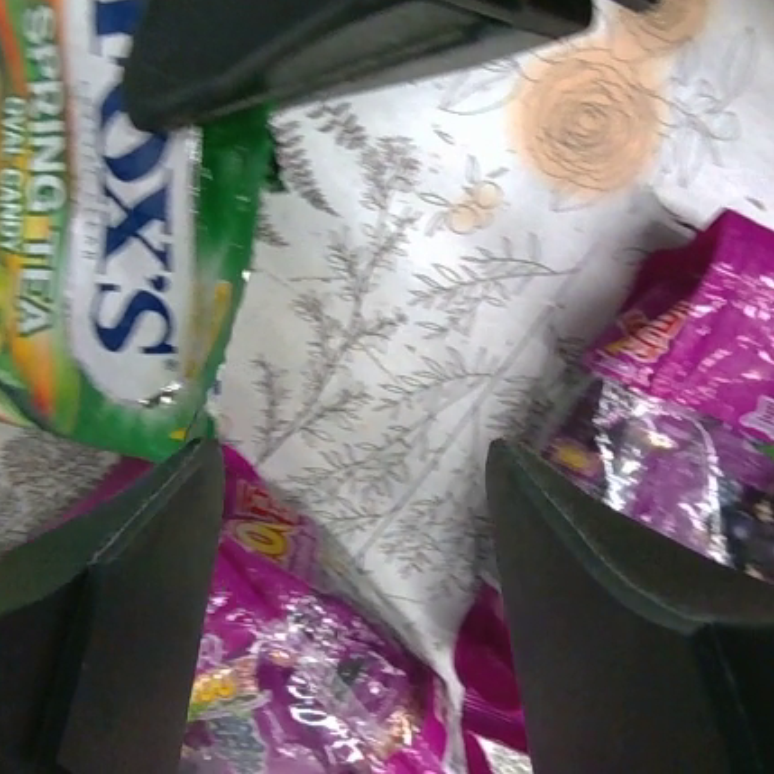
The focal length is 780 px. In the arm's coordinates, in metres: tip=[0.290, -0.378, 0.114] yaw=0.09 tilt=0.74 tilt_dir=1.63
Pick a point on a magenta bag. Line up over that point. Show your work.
Magenta bag: pixel (316, 700)
Spot straight below the gripper: (354, 367)
Error right in the image ≈ -0.010 m
Error up in the image ≈ -0.077 m
Image right, in the arm's axes = (cos(yaw), sin(yaw)) = (cos(0.09), sin(0.09)) = (0.996, 0.090)
Image up, in the arm's axes = (-sin(yaw), cos(yaw)) = (-0.090, 0.996)
Move = error right * image right + error up * image up = -0.010 * (0.996, 0.090) + (-0.077) * (-0.090, 0.996) = (-0.003, -0.078) m
Target = tip + move = (0.290, -0.378) + (-0.003, -0.078) = (0.287, -0.456) m
Length of the move = sqrt((-0.003)^2 + (-0.078)^2) = 0.078 m
Lined up to begin with (within 0.02 m)? 0.078 >= 0.02, so no
